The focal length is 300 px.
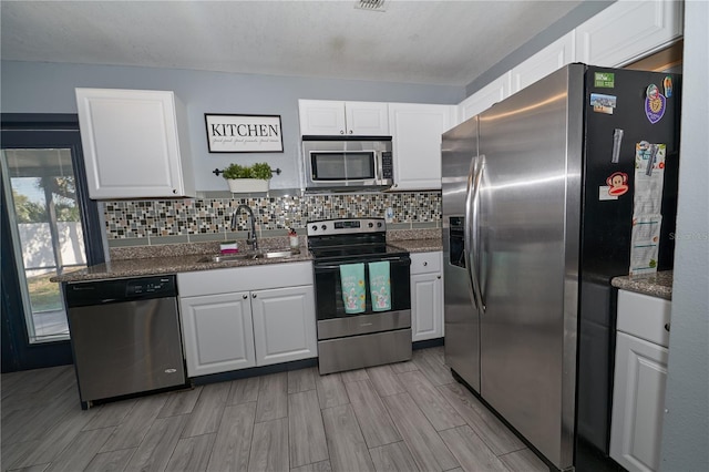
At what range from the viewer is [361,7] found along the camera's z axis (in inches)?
68.7

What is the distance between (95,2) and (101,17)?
0.13 meters

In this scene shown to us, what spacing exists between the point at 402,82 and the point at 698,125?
2490mm

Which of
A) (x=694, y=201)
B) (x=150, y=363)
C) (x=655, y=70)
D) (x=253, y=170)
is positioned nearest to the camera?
(x=694, y=201)

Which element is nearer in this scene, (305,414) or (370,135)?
(305,414)

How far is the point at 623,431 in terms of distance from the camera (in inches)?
47.9

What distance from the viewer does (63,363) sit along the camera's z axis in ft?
8.25

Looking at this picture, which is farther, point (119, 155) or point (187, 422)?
point (119, 155)

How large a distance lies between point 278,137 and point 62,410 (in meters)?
2.46

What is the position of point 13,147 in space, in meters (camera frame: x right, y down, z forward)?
(-2.68, -0.69, 2.33)

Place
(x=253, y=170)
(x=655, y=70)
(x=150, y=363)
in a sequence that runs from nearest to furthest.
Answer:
(x=655, y=70), (x=150, y=363), (x=253, y=170)

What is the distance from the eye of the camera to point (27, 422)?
1809mm

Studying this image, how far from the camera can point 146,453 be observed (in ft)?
5.03

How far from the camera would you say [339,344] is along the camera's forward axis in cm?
219

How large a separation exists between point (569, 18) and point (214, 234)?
3.05 meters

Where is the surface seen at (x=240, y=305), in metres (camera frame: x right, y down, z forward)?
(-0.80, 0.49, 2.07)

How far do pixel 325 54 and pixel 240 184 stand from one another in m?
1.22

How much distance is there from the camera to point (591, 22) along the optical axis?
57.6 inches

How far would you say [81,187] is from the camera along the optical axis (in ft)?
7.94

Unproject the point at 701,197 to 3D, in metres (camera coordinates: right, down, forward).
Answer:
(0.87, -0.10, 0.74)

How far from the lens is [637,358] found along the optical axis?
1.15 m

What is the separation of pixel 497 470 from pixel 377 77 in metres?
2.94
